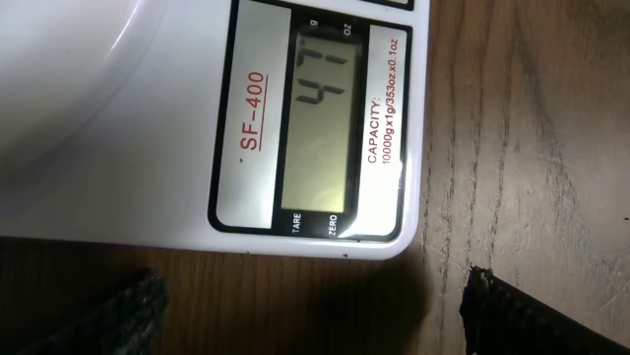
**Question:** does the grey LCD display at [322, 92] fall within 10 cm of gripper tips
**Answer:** yes

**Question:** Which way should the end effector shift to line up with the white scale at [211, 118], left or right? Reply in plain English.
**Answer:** With respect to the fingers, the white scale at [211, 118] is located on the left.

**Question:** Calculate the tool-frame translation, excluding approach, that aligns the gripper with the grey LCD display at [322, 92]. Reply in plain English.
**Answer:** The in-plane displacement from the gripper axis to the grey LCD display at [322, 92] amounts to 2 mm right and 53 mm up.

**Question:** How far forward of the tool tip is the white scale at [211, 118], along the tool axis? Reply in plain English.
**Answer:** Moving straight along its axis, the tool tip reaches the level of the white scale at [211, 118] after 17 mm.

